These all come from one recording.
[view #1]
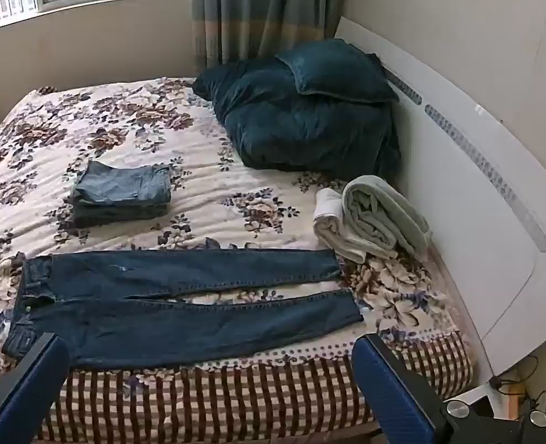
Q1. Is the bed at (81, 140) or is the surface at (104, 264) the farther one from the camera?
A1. The bed at (81, 140).

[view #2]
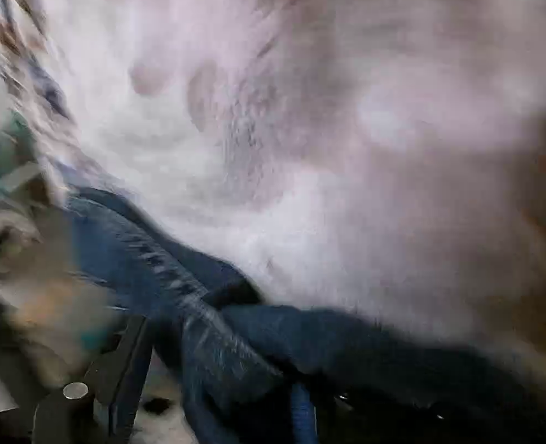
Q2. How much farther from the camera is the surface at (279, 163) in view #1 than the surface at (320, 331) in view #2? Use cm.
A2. 113.8 cm.

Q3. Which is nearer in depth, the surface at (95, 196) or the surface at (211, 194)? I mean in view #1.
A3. The surface at (95, 196).

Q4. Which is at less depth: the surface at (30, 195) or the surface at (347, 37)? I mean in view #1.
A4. The surface at (30, 195).

